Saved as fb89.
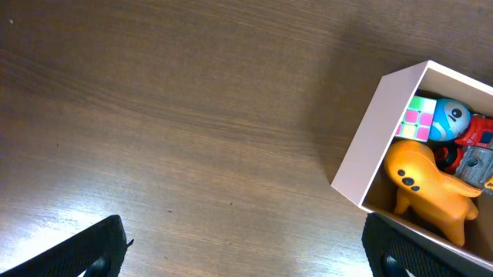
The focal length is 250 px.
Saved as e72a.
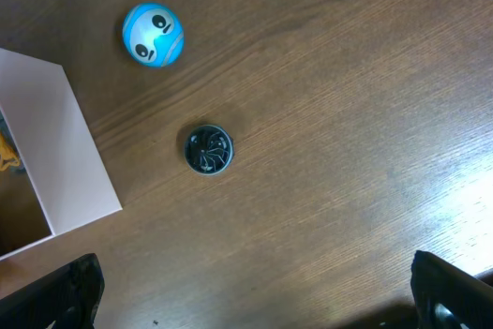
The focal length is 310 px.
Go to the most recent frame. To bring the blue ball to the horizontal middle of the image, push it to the right.
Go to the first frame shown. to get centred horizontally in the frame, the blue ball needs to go left.
